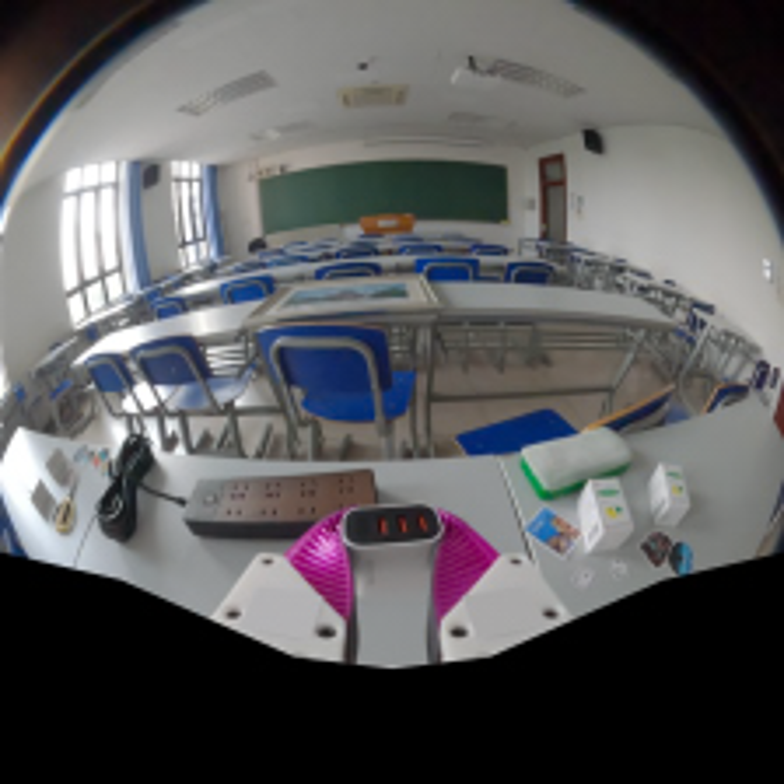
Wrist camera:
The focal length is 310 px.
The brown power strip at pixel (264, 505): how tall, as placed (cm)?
3.4 centimeters
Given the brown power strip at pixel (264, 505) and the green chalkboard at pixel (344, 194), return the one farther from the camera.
The green chalkboard
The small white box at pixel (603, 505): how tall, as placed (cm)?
4.6 centimeters
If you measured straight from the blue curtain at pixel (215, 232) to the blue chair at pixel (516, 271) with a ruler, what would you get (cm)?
662.3 centimeters
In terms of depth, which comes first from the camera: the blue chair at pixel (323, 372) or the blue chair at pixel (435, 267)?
The blue chair at pixel (323, 372)
